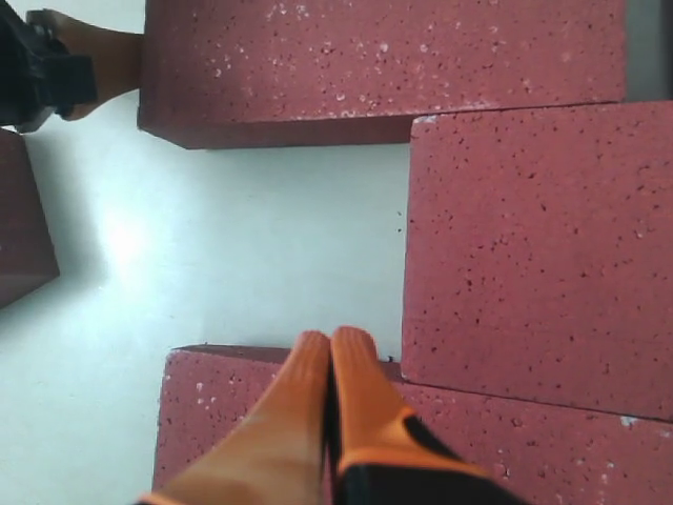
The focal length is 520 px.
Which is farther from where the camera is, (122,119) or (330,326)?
(122,119)

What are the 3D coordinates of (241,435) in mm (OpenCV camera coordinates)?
(-13, 29, 75)

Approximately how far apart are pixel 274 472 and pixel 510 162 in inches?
7.21

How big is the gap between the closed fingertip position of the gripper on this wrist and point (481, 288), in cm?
11.4

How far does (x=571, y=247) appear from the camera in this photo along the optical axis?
0.676 ft

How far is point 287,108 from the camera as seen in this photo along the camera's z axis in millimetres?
267

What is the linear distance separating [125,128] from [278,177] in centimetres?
12.5

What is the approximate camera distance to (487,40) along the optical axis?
0.23 m

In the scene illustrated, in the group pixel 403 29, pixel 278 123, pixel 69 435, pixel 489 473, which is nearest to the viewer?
pixel 489 473

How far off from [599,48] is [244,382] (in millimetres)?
217

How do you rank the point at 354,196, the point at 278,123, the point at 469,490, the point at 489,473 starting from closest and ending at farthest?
1. the point at 469,490
2. the point at 489,473
3. the point at 278,123
4. the point at 354,196

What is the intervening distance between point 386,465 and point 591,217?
6.71 inches

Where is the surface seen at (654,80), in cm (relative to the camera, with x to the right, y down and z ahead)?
(15.2, -7.1, 24.8)

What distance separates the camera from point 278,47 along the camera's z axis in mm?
275

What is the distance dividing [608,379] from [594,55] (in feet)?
0.42

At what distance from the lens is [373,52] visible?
10.01 inches

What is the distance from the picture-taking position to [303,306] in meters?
0.30

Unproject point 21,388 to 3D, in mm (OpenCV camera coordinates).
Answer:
(-223, 113, 372)

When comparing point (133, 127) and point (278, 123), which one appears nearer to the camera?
point (278, 123)

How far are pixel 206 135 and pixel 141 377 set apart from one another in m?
0.16

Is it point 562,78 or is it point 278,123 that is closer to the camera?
point 562,78

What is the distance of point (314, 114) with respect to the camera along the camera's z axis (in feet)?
0.86

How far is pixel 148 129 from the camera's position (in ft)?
1.00

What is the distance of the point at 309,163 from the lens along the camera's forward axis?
1.011 ft

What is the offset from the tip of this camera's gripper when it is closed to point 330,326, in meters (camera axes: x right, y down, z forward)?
(-0.002, 0.023, 0.173)

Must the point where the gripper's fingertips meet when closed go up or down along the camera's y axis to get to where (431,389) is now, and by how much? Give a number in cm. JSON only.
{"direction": "down", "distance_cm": 3.5}

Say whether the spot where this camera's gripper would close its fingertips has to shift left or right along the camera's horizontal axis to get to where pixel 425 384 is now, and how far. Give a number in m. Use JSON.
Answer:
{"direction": "right", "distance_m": 0.039}
